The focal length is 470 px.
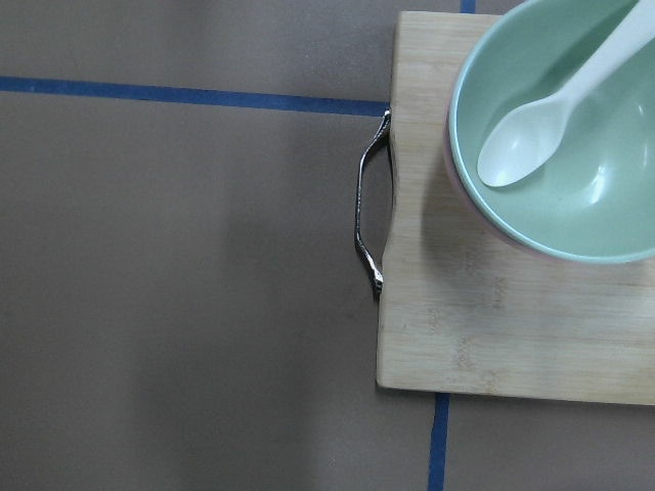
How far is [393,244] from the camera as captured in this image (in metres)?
0.30

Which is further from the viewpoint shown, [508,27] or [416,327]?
[416,327]

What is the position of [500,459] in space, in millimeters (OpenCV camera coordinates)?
(109, 137, 299)

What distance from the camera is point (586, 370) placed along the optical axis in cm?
28.9

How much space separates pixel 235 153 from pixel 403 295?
0.467 ft

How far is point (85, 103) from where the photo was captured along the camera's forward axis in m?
0.32

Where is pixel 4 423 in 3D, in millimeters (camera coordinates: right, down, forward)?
(-211, 118, 307)

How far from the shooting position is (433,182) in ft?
0.97

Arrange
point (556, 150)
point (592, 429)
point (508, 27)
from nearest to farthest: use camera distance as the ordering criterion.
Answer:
1. point (508, 27)
2. point (556, 150)
3. point (592, 429)

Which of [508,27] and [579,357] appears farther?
[579,357]

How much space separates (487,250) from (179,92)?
22.5 centimetres

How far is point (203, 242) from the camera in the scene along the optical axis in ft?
1.02

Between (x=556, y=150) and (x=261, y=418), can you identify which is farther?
(x=261, y=418)

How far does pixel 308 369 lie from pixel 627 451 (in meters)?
0.21

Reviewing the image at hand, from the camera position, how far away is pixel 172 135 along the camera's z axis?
314mm

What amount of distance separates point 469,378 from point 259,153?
0.640ft

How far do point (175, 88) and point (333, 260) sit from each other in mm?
155

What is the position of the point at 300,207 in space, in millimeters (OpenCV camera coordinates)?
(-19, -24, 309)

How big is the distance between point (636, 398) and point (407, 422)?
0.458 ft

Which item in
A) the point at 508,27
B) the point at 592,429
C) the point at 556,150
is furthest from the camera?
the point at 592,429

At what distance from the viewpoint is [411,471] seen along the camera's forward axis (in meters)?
0.30

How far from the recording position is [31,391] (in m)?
0.31

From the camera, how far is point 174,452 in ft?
1.00
